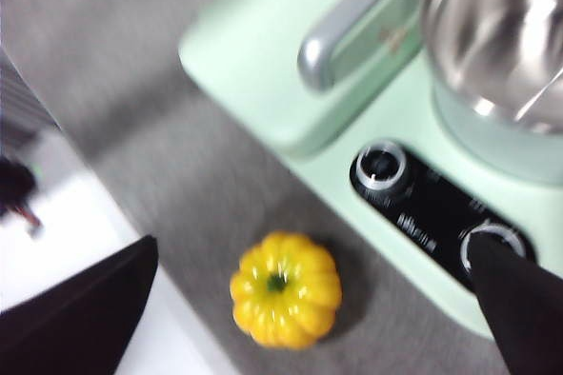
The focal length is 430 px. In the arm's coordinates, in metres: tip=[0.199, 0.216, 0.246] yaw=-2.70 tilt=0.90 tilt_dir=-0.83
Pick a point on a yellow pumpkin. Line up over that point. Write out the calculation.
Yellow pumpkin: pixel (287, 294)
Where the gripper would land: (418, 322)
Gap right in the image: about -0.079 m
Gap up in the image: about 0.014 m
Image right, in the arm's axes = (cos(yaw), sin(yaw)) = (cos(-2.70), sin(-2.70)) = (-0.904, -0.427)
Image up, in the arm's axes = (-sin(yaw), cos(yaw)) = (0.427, -0.904)
Move = gap right * image right + gap up * image up = -0.079 * (-0.904, -0.427) + 0.014 * (0.427, -0.904) = (0.077, 0.021) m
Target = tip + move = (0.199, 0.216) + (0.077, 0.021) = (0.276, 0.237) m
Distance to move = sqrt(0.077^2 + 0.021^2) = 0.080 m
Lined up to begin with (within 0.02 m)? 0.080 >= 0.02, so no
